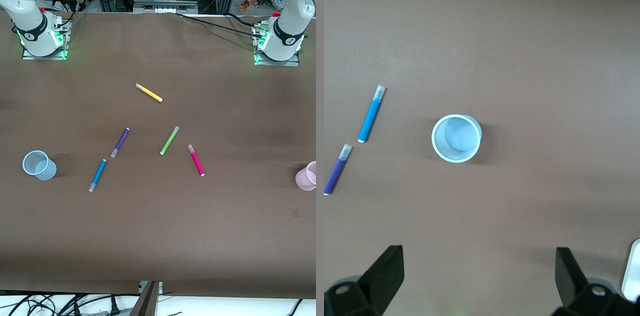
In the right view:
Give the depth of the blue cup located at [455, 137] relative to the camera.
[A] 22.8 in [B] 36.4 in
A
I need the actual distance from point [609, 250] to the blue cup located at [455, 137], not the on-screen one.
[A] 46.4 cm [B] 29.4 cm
A
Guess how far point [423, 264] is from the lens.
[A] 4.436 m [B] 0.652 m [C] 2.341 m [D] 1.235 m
B
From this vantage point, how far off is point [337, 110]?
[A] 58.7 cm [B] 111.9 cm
A
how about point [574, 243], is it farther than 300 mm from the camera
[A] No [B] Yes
B
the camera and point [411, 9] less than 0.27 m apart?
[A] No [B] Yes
A
